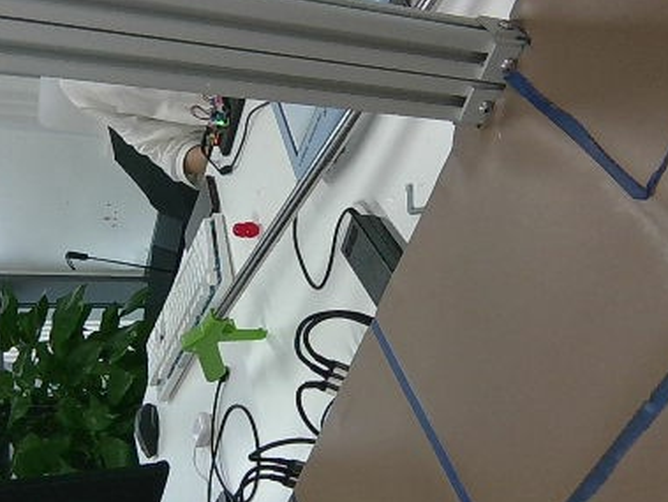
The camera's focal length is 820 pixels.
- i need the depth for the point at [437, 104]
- 53.1 centimeters
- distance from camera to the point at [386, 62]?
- 49.5 centimeters
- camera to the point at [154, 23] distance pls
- 42.9 centimeters
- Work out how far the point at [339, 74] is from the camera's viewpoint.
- 49.0 centimeters
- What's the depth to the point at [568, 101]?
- 49.4 centimeters
